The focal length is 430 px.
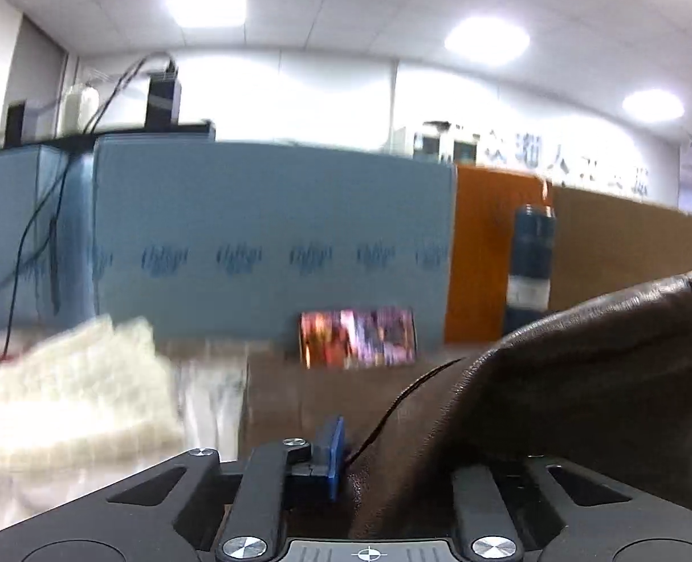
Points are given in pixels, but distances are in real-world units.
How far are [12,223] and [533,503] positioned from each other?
1.666 feet

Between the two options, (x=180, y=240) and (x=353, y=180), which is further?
(x=353, y=180)

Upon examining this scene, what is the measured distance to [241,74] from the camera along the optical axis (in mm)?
3530

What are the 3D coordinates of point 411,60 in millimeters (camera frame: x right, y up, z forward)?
(592, 2138, 3699)

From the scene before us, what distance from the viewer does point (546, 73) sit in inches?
143.91

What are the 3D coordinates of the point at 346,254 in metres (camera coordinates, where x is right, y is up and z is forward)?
(0.000, 0.031, 0.504)

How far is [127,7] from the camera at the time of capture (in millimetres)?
2678

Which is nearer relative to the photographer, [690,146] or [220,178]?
[220,178]

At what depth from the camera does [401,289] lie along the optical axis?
53.7 cm

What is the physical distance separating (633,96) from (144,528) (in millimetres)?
5358

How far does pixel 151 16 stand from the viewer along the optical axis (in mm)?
2945

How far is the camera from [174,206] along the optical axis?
0.41m

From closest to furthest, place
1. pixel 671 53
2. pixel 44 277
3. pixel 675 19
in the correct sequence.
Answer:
pixel 44 277 → pixel 675 19 → pixel 671 53

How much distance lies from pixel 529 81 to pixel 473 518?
179.54 inches

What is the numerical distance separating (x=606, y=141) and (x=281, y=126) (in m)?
3.50

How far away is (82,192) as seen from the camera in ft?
1.28

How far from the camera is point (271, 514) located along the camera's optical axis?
68 millimetres
